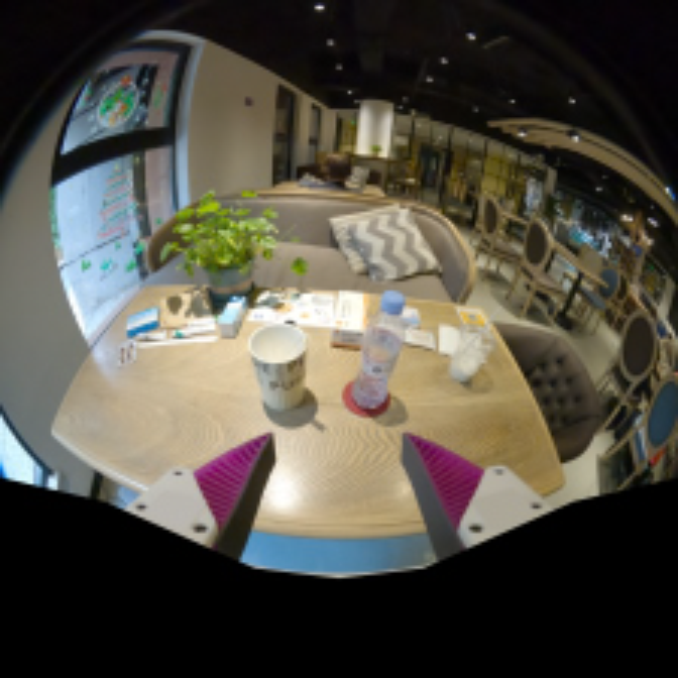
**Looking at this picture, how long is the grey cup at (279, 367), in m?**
0.144 m

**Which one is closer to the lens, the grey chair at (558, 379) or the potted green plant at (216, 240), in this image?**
the potted green plant

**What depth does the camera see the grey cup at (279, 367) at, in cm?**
36.6 cm

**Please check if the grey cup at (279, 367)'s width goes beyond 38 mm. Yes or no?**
yes

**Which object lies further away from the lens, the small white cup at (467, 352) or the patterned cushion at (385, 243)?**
the patterned cushion

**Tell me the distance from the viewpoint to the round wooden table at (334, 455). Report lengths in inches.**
15.5 in

